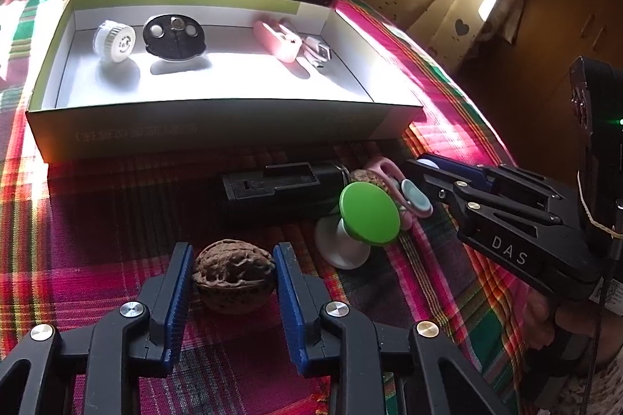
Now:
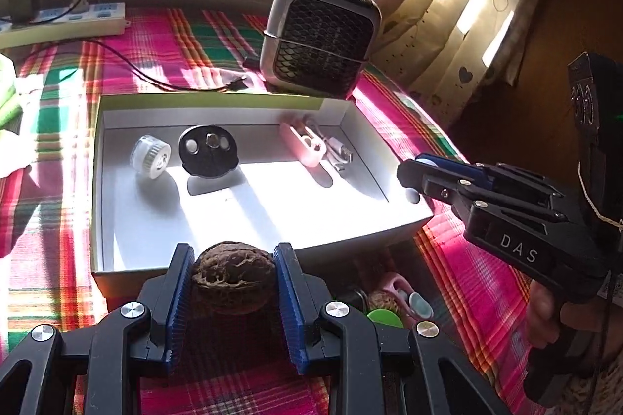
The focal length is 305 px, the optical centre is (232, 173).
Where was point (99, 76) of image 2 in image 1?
out of view
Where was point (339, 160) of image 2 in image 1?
[317, 58]
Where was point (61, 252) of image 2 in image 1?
[13, 128]
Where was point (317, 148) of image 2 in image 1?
[292, 42]
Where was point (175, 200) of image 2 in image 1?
[136, 79]
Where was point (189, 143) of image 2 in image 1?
[153, 28]
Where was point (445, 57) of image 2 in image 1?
[440, 7]
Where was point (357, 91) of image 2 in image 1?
[342, 16]
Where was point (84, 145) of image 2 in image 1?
hidden
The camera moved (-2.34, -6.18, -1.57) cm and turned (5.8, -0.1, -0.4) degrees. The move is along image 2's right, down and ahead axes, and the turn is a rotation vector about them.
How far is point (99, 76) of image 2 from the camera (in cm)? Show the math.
Same point in image 1: out of view, so can't triangulate
Estimated depth: about 29.2 cm
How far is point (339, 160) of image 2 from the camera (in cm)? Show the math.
Same point in image 1: (317, 58)
Lens distortion: too large to triangulate
Estimated depth: about 26.9 cm
